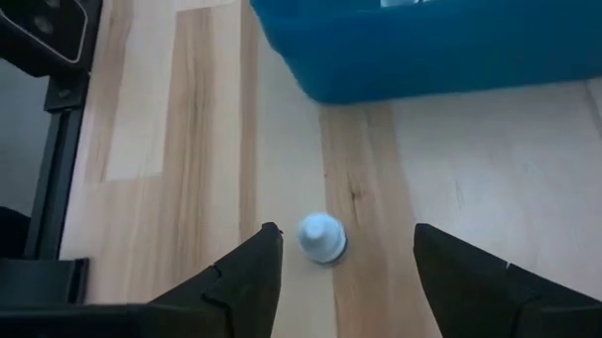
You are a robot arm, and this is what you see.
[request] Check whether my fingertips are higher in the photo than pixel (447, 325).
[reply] yes
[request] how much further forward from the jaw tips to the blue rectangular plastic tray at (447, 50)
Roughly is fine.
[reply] about 4 centimetres
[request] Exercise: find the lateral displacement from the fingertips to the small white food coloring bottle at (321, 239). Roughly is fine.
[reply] left: 1 centimetre
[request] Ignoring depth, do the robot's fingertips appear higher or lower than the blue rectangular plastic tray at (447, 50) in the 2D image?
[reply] lower
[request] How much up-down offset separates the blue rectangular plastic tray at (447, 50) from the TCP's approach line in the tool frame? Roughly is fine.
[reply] up: 6 centimetres
